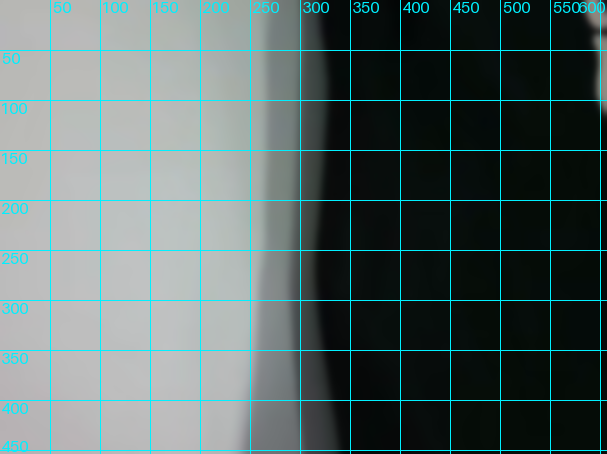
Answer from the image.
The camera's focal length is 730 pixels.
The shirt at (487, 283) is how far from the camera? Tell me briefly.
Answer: Its depth is about 9.1in.
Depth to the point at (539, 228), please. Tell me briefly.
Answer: It's 9.8in away.
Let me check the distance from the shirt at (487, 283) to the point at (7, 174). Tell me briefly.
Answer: Straight line: 5.7in.
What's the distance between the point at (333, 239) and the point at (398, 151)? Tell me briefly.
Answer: roughly 1.4in
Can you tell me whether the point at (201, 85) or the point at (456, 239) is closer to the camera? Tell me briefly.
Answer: That would be the point at (201, 85).
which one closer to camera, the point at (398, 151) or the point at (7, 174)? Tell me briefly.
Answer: The point at (7, 174) sits closer.
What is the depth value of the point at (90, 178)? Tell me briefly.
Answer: Estimated at 6.7in.
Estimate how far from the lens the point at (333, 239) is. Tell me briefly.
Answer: The depth is 7.9in.
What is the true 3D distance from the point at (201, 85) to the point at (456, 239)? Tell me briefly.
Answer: They're about 3.5in apart.
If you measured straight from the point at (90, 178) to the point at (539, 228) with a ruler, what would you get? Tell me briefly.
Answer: My estimate is 6.0in.
